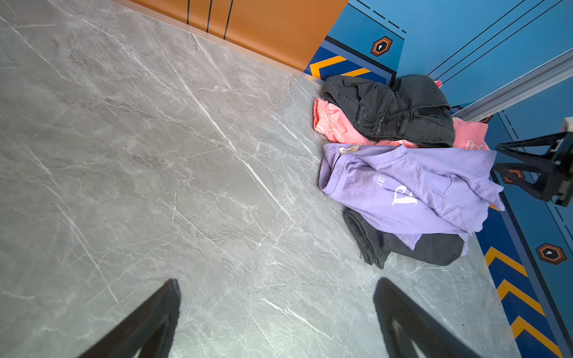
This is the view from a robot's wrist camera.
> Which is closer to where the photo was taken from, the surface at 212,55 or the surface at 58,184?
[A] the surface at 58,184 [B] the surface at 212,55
[A]
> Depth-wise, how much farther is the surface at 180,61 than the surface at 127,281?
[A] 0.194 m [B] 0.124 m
[B]
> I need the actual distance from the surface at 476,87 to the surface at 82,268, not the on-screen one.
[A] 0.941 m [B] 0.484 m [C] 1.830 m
[A]
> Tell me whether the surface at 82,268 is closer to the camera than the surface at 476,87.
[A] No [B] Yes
[B]
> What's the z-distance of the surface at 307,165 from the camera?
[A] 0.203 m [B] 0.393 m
[B]
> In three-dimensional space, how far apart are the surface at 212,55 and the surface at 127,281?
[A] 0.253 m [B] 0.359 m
[B]
